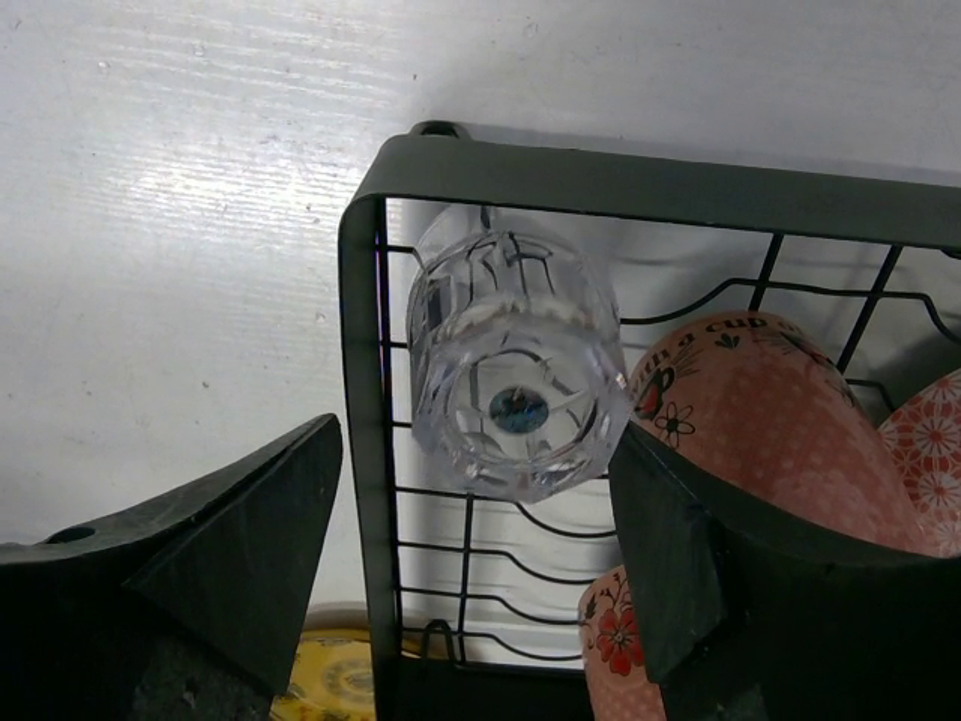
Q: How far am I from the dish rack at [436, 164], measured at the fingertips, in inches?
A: About 2.5 inches.
